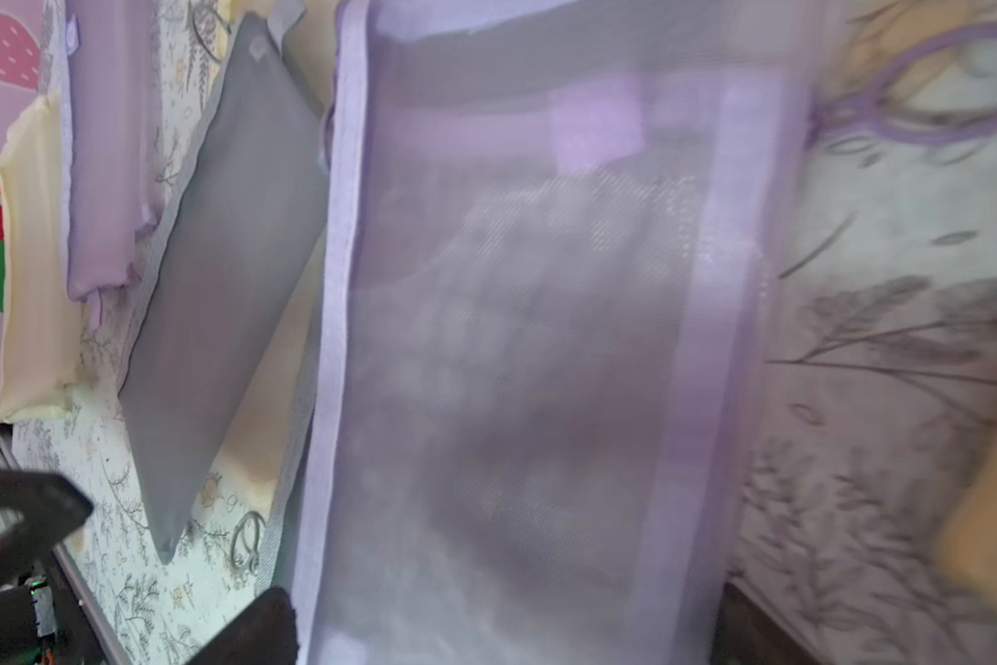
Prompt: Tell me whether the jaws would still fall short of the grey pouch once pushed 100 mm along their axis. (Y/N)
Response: Y.

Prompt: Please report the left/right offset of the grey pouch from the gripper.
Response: 117 mm left.

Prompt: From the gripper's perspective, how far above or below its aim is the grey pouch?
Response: 45 mm up.

